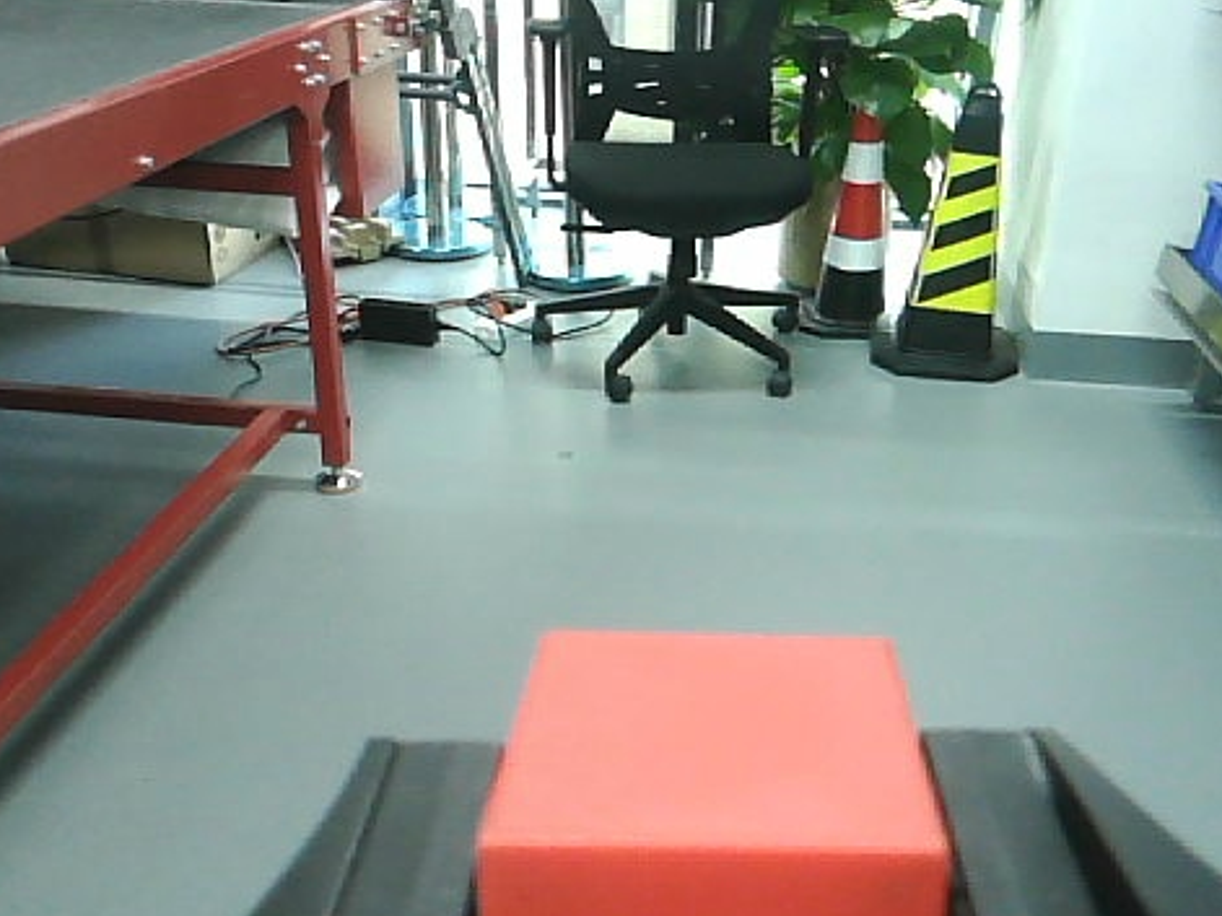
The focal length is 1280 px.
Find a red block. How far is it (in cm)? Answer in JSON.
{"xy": [714, 857], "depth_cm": 8.5}
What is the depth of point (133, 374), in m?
2.738
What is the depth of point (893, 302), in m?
3.264
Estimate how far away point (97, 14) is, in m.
2.000
